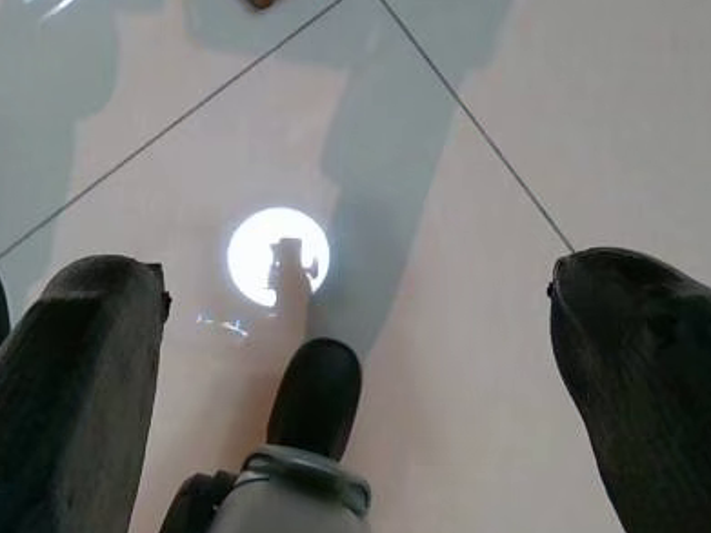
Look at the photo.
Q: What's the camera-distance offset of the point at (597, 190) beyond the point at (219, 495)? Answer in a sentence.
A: The extra depth of the point at (597, 190) over the point at (219, 495) is 40.8 centimetres.
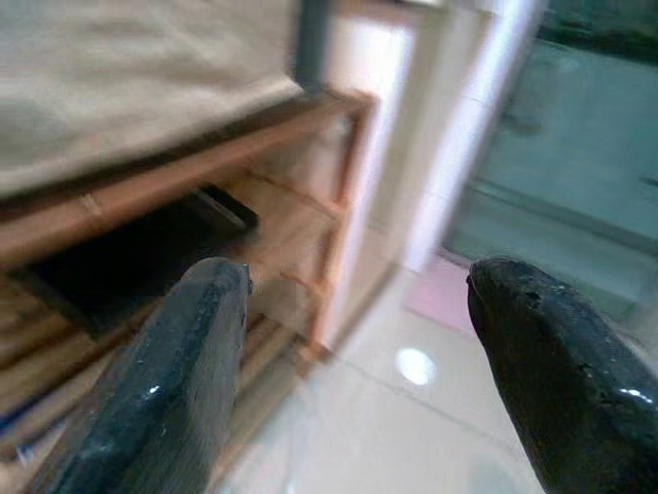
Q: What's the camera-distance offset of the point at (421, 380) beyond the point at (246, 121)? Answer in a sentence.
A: The extra depth of the point at (421, 380) over the point at (246, 121) is 59.3 centimetres.
